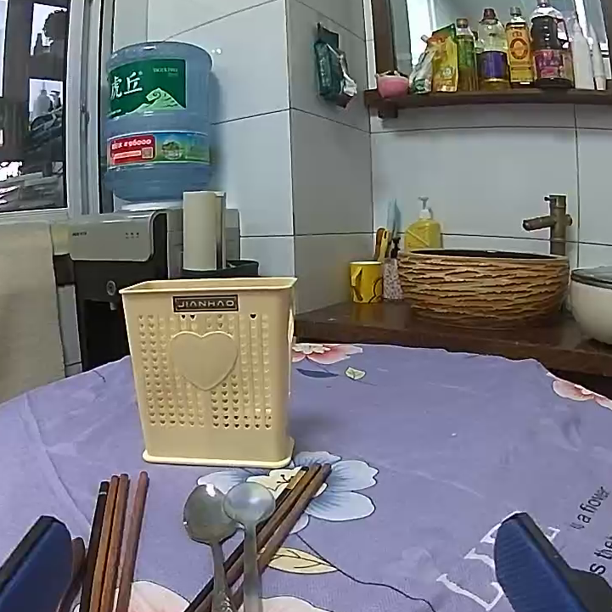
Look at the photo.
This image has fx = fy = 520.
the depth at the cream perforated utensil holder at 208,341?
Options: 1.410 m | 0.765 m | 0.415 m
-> 0.415 m
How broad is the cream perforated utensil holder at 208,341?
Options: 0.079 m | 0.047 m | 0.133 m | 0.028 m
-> 0.133 m
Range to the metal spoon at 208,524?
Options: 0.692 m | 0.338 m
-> 0.338 m
